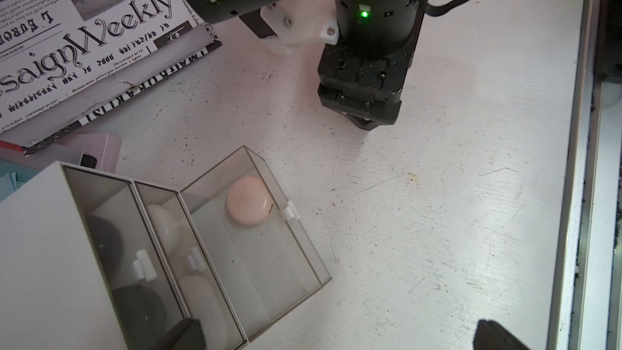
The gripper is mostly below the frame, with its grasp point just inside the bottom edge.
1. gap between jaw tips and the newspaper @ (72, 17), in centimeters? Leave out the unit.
42.2
